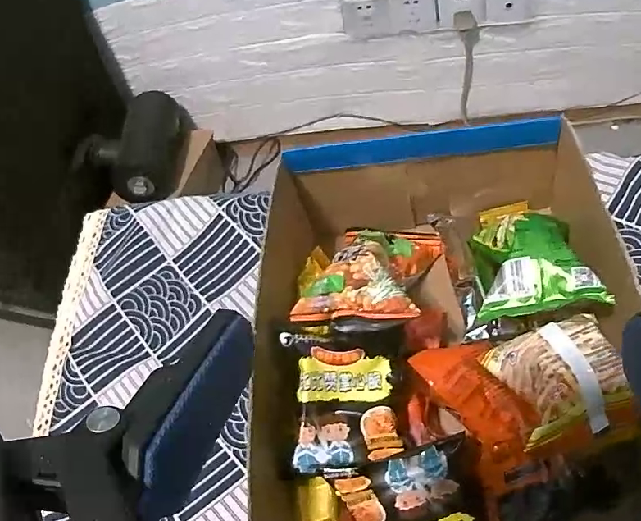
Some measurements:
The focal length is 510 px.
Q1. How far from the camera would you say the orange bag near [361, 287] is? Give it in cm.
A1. 31

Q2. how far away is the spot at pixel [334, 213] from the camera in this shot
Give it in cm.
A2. 43

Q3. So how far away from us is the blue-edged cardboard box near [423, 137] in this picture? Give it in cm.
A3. 36

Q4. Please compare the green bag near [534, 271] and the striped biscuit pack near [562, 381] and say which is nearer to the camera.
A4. striped biscuit pack

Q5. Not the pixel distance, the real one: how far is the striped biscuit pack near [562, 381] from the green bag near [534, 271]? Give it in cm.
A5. 8

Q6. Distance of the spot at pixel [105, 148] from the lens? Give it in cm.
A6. 89

